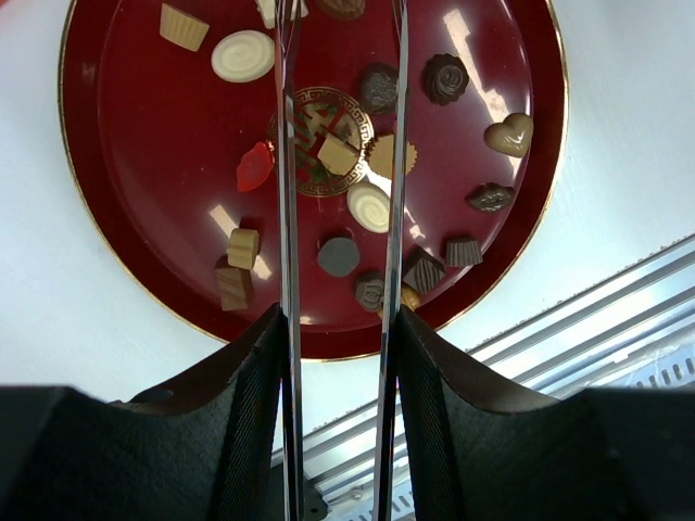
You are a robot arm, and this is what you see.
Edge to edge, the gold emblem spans 0.047 metres.
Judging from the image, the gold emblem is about 0.066 metres long.
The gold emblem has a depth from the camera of 0.268 metres.
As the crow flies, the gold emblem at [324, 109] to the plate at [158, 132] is 0.107 metres.
